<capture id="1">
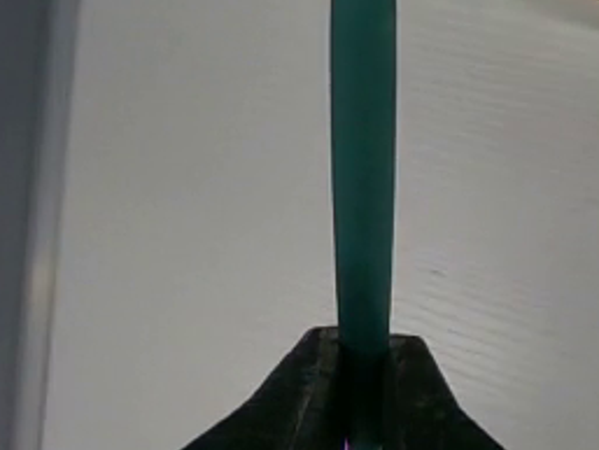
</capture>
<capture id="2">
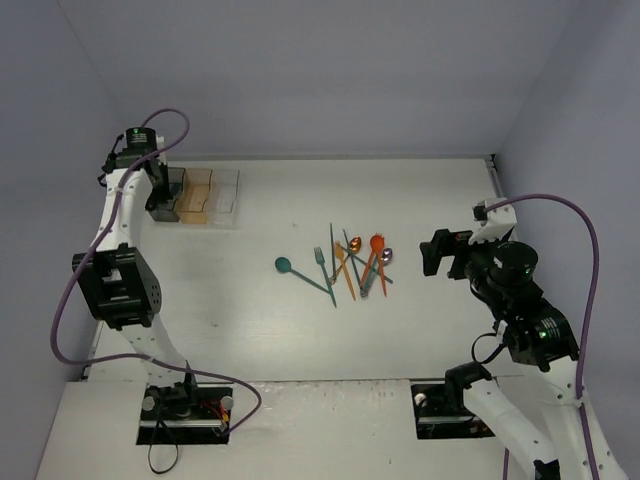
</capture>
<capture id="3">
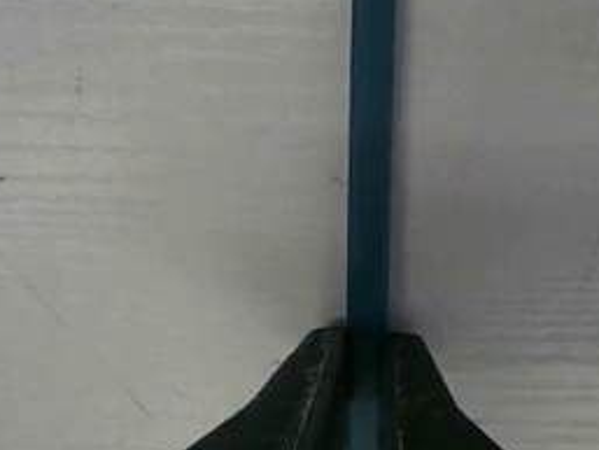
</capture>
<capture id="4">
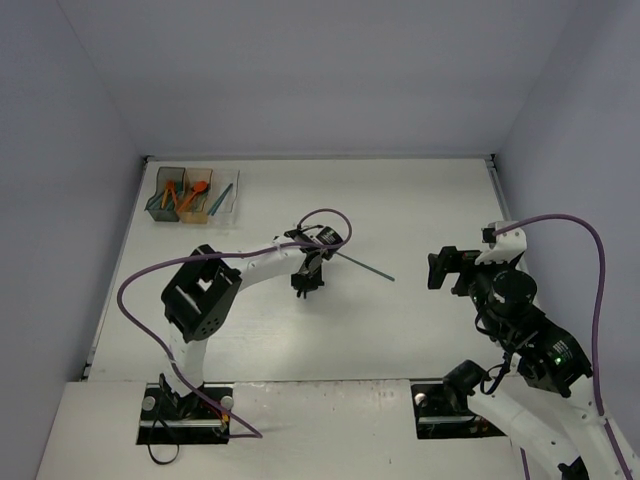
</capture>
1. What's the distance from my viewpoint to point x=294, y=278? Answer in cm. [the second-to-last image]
It's about 14.5 cm away.
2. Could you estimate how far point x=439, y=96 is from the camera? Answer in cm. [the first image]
Looks like 29.8 cm.
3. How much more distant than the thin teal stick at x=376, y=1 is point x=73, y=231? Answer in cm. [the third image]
I'd say 2.5 cm.
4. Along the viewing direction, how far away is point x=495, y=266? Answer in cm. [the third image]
13.9 cm or so.
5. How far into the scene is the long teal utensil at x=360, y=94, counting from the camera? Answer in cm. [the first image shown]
The depth is 11.6 cm.
